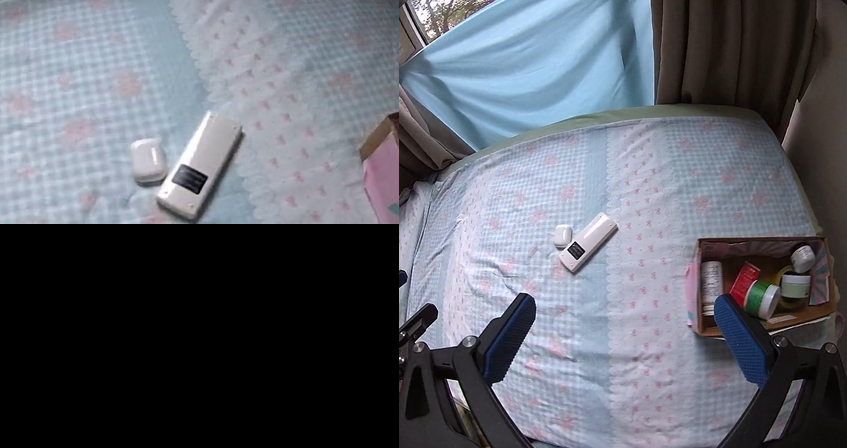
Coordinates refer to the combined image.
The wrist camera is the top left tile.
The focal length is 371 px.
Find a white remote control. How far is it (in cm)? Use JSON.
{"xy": [200, 171], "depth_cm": 48.2}
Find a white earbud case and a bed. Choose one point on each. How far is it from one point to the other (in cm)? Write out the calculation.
White earbud case: at (147, 162), depth ≈ 49.6 cm
Bed: at (48, 93), depth ≈ 56.4 cm
Difference across the image ≈ 19.1 cm
Depth difference = 56.4 - 49.6 = 6.8 cm
Distance = √(difference across the image² + depth difference²) = √(19.1² + 6.8²) = 20.3 cm
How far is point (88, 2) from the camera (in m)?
0.671
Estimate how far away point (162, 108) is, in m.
0.552
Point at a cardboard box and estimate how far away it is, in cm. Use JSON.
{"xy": [396, 198], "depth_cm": 41.8}
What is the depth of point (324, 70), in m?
0.590
